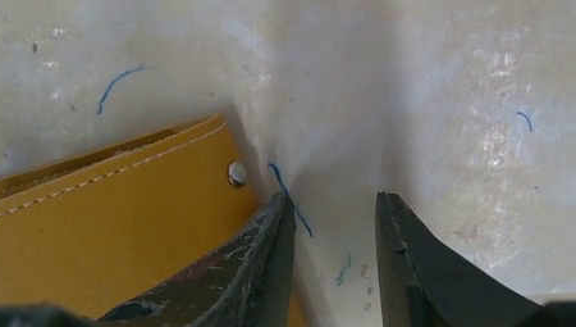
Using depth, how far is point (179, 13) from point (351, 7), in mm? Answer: Approximately 44 mm.
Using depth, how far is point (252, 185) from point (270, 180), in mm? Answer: Approximately 5 mm.
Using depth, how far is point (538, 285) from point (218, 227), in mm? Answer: Approximately 91 mm.
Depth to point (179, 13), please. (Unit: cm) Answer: Approximately 14.2 cm.
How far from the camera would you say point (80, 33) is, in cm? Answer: Approximately 14.8 cm.
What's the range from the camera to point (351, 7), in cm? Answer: Approximately 13.6 cm.
